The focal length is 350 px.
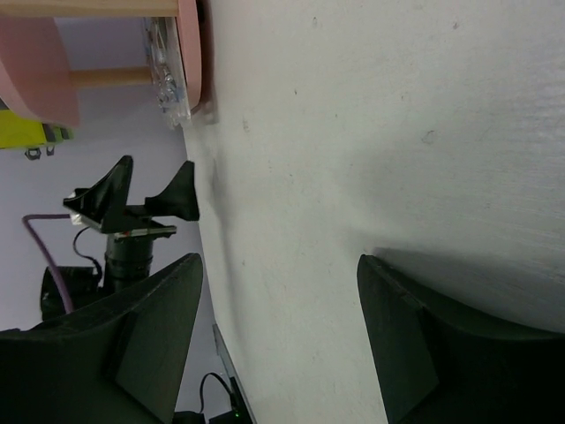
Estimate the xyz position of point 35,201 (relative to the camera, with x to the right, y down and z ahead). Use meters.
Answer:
(-0.492, -0.018, 0.691)

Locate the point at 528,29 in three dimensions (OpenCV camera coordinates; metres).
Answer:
(0.053, -0.039, 0.073)

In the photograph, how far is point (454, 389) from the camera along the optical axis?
0.213ft

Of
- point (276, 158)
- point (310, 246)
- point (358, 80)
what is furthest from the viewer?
point (276, 158)

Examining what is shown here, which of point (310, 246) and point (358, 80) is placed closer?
point (358, 80)

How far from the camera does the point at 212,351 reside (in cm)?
89.8

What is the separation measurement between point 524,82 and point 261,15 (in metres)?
0.175

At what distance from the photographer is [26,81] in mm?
338

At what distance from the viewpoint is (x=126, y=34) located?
2.197 feet

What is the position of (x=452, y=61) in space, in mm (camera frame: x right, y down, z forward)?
(46, -40, 92)

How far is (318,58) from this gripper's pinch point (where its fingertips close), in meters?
0.091

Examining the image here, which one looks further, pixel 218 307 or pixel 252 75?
pixel 218 307

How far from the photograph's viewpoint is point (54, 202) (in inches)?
27.72

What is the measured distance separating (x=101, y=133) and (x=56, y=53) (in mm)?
212

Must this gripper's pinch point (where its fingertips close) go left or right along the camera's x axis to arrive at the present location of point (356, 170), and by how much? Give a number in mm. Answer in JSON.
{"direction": "right", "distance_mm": 35}

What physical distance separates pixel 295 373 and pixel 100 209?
273 millimetres

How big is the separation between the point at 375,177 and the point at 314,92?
5.8 centimetres

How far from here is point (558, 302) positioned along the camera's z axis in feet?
0.256

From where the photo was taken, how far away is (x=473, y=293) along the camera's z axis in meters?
0.100

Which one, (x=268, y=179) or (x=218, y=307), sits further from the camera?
(x=218, y=307)

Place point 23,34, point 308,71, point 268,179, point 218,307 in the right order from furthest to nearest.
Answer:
1. point 218,307
2. point 23,34
3. point 268,179
4. point 308,71

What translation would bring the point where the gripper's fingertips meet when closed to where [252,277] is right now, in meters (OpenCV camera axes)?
(-0.027, 0.053, 0.222)

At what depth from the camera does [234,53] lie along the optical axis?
280 millimetres

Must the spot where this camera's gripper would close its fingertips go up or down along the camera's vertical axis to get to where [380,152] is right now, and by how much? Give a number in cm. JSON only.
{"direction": "up", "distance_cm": 4.0}

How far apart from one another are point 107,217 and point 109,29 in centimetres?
47.6

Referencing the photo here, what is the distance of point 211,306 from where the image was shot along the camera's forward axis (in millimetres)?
867
